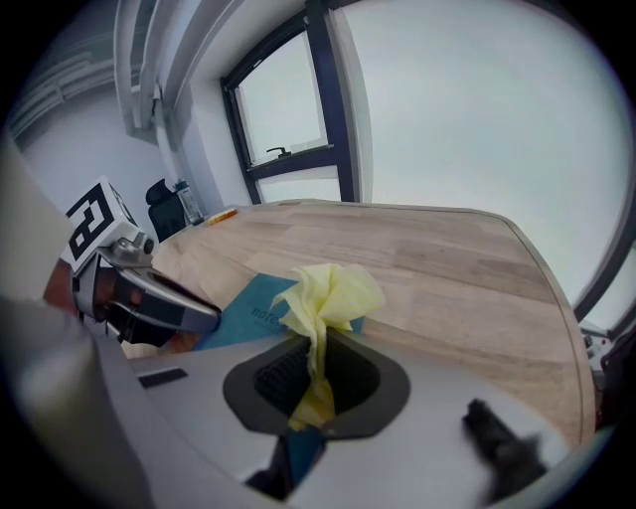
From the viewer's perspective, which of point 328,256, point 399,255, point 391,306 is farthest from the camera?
point 328,256

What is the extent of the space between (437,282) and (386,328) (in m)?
0.084

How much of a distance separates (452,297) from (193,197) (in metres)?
1.031

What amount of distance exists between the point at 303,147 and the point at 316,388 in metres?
1.060

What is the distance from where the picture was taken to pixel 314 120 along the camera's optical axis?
0.677 metres

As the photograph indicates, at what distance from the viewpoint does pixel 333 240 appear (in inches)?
10.12

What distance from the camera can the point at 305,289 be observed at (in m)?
0.105

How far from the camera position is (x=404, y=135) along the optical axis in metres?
0.506

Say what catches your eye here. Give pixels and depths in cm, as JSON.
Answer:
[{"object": "cover", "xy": [252, 308], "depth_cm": 14.7}, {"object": "cloth", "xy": [327, 293], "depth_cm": 10.9}]

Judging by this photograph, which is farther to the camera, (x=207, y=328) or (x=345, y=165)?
(x=345, y=165)

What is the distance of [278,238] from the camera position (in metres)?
0.307

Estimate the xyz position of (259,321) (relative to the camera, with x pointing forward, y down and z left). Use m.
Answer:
(0.133, 0.066, 0.058)

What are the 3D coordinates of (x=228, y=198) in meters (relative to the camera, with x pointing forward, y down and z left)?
(1.073, -0.454, 0.750)

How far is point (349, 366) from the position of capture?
0.073m

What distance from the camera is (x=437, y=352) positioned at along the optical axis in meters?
0.087

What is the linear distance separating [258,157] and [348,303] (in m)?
1.361

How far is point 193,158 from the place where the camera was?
3.326 feet

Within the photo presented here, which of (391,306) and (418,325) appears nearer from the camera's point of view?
(418,325)
